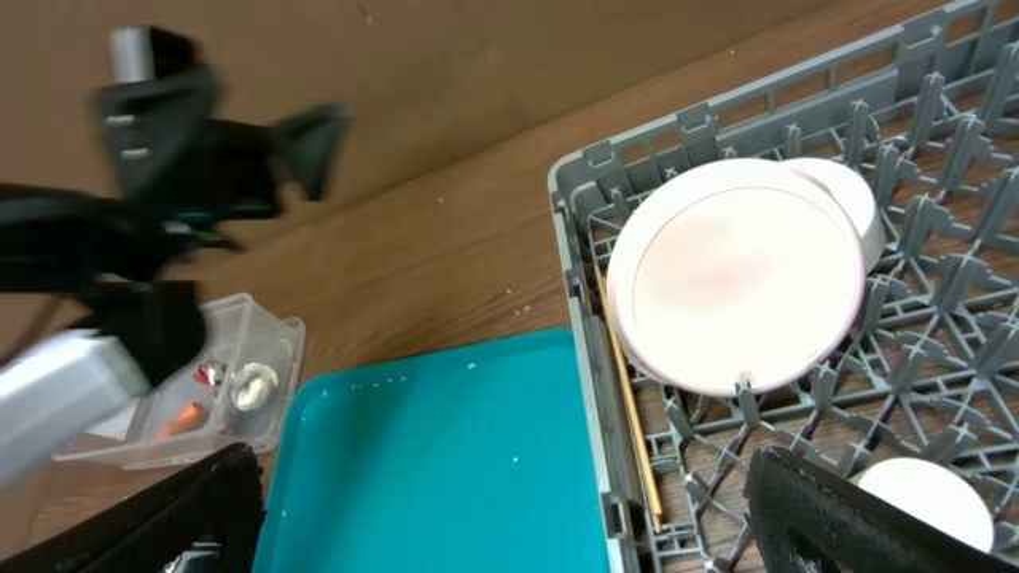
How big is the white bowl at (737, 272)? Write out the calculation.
Physical span ≈ 17.2 cm
Edges: (609, 277), (863, 277)
Apparent span = 863 - 609 = 254 px
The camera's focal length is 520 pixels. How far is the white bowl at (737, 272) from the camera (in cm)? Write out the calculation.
Depth = focal length × physical span / apparent span = 520 × 17.2 / 254 = 35.2 cm
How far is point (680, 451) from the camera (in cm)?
42.8
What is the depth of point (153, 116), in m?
0.279
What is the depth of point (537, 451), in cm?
49.7
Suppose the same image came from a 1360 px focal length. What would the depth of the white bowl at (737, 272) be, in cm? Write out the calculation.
Depth = focal length × physical span / apparent span = 1360 × 17.2 / 254 = 92.1 cm
